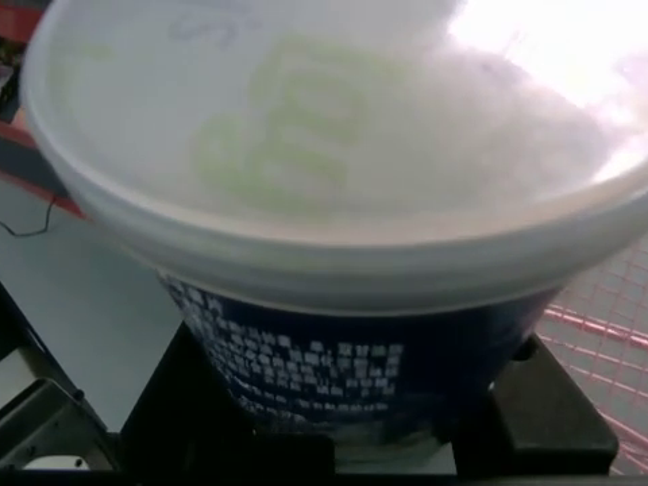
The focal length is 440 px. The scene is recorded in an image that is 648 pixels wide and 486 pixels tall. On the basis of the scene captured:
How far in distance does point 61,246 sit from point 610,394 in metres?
1.646

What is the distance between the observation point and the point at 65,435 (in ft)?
1.505

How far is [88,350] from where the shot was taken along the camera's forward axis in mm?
1308

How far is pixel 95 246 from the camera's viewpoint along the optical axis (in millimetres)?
1432

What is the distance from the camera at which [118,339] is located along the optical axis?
129.8 centimetres

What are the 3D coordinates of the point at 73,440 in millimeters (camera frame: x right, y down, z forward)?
(-266, 210, 455)

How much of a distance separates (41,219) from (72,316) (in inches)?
16.84

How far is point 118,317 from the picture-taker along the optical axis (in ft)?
4.344

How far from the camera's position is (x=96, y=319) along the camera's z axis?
1.340 m

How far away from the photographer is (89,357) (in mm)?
1298

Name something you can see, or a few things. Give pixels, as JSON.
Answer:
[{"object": "white lid", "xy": [374, 122]}]

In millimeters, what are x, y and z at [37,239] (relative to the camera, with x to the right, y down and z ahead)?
(-1016, -12, 1511)

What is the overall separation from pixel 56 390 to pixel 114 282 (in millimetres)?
963

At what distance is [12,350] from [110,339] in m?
0.878

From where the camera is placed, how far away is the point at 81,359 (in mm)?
1302
